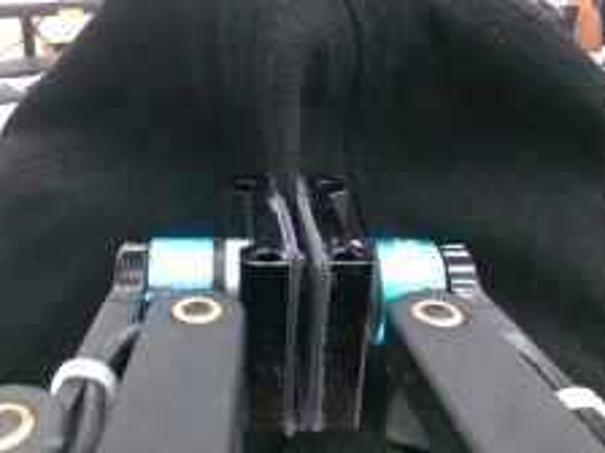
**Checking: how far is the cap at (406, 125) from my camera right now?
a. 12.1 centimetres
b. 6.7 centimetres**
a. 12.1 centimetres

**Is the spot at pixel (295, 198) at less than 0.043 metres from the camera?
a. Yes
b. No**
b. No

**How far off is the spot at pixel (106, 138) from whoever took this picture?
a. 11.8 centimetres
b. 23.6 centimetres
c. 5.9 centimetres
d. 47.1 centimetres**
a. 11.8 centimetres

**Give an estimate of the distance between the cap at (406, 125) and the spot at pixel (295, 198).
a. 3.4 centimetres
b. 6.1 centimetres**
a. 3.4 centimetres

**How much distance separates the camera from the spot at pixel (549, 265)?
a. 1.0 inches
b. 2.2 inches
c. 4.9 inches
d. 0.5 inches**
c. 4.9 inches

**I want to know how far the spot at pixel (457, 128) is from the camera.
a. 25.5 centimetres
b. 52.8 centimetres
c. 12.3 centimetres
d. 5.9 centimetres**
c. 12.3 centimetres

